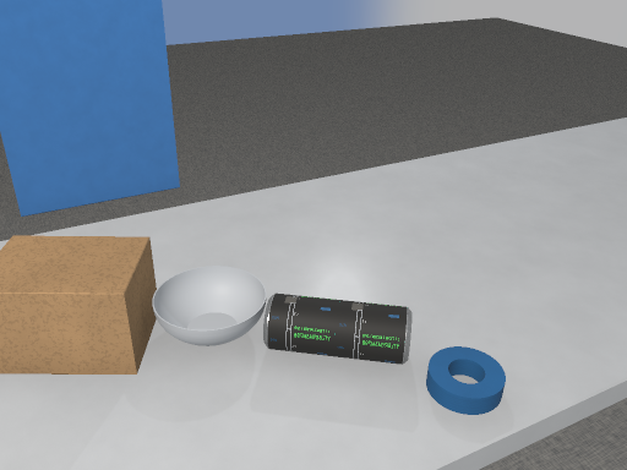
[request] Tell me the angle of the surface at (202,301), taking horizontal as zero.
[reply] ~38°.
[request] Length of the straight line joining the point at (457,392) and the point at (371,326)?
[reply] ~0.092 m.
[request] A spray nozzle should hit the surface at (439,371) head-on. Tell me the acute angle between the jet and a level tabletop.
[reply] ~90°.
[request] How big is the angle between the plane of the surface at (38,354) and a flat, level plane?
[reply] ~90°.
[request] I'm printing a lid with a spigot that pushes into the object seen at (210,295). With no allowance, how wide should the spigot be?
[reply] ~0.106 m.
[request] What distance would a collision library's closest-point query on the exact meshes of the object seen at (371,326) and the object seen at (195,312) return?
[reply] ~0.005 m.
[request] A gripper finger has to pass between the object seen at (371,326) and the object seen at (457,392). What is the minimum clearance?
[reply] ~0.019 m.
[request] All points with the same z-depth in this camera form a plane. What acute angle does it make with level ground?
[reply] ~61°.
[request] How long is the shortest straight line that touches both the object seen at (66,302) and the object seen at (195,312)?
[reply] ~0.005 m.
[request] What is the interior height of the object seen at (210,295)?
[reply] ~0.039 m.
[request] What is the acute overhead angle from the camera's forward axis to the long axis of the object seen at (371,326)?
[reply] ~82°.
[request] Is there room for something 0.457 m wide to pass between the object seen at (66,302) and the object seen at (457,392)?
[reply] No.
